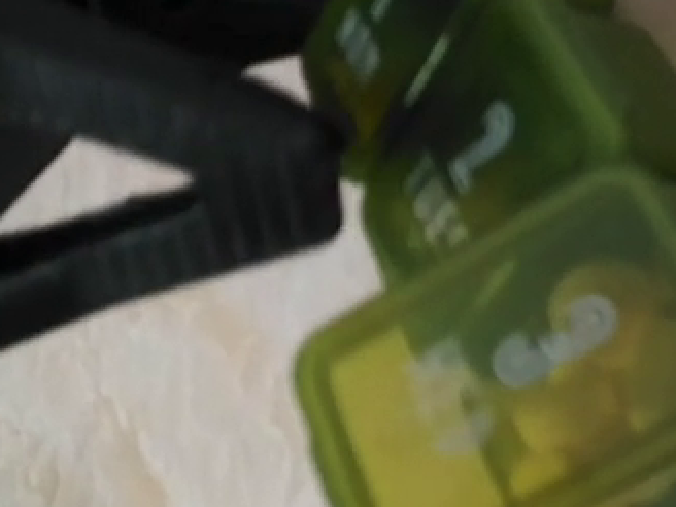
Q: Let me know the depth of the spot at pixel x=631, y=159. Answer in a sentence.
A: The camera sees the spot at pixel x=631, y=159 at a depth of 9.8 centimeters.
Q: Give me the depth of the spot at pixel x=19, y=163. Answer in a sentence.
A: The depth at the spot at pixel x=19, y=163 is 17.1 centimeters.
Q: Give the depth of the spot at pixel x=155, y=11 relative to the camera. Answer in a sentence.
A: The depth at the spot at pixel x=155, y=11 is 18.2 centimeters.
Q: What's the camera depth reading for the spot at pixel x=431, y=66? Answer in a sentence.
A: Measured from the camera, the spot at pixel x=431, y=66 is 12.4 centimeters away.
